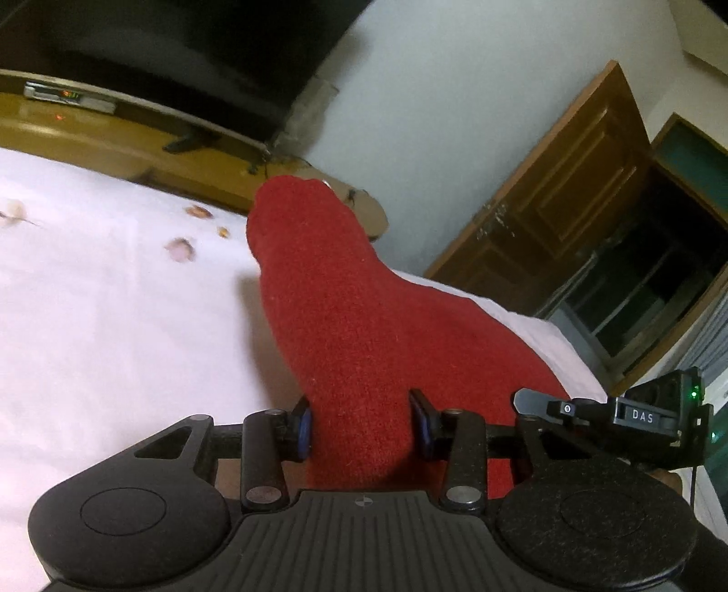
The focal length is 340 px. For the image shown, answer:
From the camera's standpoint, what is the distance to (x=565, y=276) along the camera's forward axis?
1868mm

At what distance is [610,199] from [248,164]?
182.6 cm

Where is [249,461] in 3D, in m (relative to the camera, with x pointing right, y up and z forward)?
(-0.028, -0.036, 0.073)

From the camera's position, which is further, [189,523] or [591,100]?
[591,100]

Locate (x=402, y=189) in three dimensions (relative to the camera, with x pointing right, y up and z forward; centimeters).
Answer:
(14.5, 48.7, 126.6)

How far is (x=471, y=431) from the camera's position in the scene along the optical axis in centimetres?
8.9

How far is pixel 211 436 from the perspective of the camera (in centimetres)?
8.5

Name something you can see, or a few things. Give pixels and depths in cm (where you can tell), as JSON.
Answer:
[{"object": "wooden TV stand", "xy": [91, 131]}, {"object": "bed", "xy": [113, 328], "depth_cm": 20.2}, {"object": "red garment", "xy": [364, 328]}]

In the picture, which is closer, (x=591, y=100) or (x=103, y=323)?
(x=103, y=323)

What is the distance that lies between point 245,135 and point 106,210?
52.8 centimetres

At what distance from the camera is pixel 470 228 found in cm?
138.8

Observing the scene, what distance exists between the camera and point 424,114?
105.0 centimetres

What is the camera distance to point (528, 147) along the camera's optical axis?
1.257 m

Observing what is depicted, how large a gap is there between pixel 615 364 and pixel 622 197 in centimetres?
216.8

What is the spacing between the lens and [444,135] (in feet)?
3.733

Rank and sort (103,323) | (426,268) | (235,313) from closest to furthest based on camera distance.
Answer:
(103,323), (235,313), (426,268)

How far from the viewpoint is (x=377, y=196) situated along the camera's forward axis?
1257mm

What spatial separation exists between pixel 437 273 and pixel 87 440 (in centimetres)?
146.7
